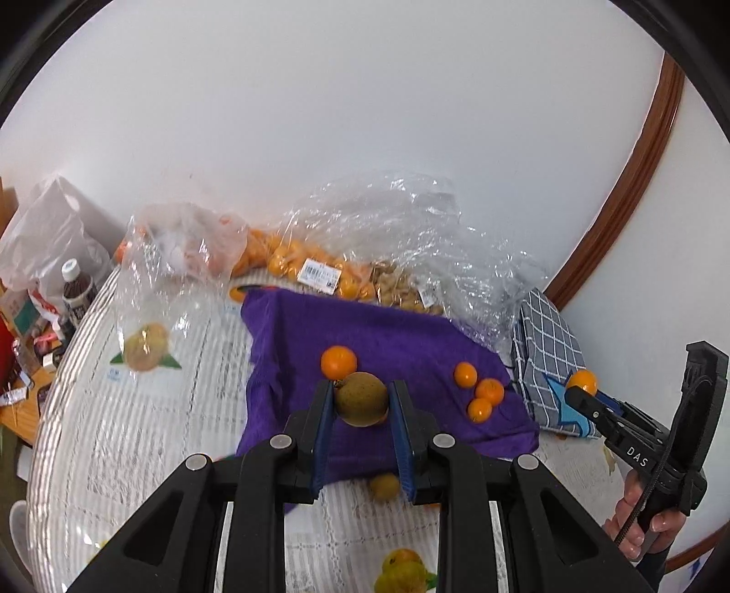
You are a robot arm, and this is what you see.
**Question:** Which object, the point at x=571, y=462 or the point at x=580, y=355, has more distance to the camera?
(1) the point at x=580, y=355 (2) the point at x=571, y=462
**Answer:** 1

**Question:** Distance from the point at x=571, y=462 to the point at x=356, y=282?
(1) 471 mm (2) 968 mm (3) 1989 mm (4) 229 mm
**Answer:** 1

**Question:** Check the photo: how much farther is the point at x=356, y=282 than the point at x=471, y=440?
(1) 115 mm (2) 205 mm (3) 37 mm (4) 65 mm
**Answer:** 1

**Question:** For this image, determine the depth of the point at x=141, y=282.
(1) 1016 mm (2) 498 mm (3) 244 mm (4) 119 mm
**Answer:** 3

